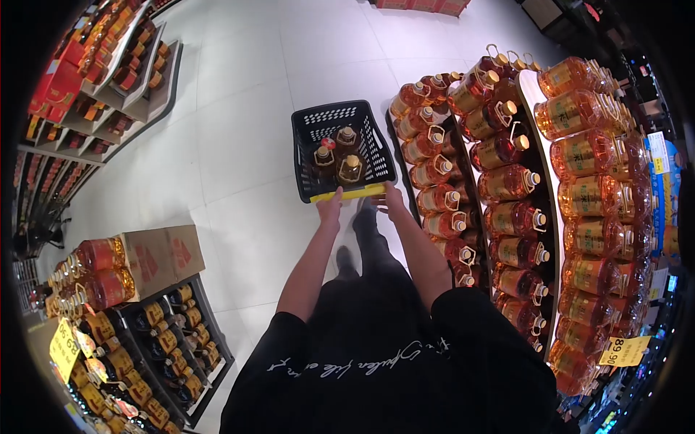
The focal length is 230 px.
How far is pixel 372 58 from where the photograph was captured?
155.4 cm

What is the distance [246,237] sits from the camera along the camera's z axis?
4.735 feet

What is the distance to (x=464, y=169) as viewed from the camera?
119.1cm

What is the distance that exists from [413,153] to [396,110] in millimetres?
337

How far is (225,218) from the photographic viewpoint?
4.659 ft

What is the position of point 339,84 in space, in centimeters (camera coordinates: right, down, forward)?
(-11.1, -108.5, 155.7)

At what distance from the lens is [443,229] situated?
1.19 metres

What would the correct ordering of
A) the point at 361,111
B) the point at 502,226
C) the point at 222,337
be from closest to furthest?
the point at 502,226
the point at 361,111
the point at 222,337

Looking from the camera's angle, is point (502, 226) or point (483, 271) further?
point (483, 271)

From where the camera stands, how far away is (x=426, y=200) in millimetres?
1276

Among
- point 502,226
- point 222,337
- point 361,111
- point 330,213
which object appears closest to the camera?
point 330,213

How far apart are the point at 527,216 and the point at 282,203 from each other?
141.0 centimetres

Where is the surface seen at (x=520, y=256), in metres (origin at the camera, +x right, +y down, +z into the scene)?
(0.741, 0.157, 0.782)

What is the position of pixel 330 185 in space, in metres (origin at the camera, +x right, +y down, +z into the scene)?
(-0.147, -0.228, 1.423)

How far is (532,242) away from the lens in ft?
2.57

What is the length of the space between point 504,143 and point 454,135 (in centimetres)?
41.1

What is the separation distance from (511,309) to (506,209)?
540 mm

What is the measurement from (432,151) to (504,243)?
0.62 meters

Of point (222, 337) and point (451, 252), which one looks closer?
point (451, 252)

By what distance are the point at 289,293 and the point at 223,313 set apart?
4.568ft

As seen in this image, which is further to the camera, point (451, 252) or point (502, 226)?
point (451, 252)

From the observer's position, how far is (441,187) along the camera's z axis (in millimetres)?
1185

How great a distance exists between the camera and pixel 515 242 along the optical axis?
0.84 metres
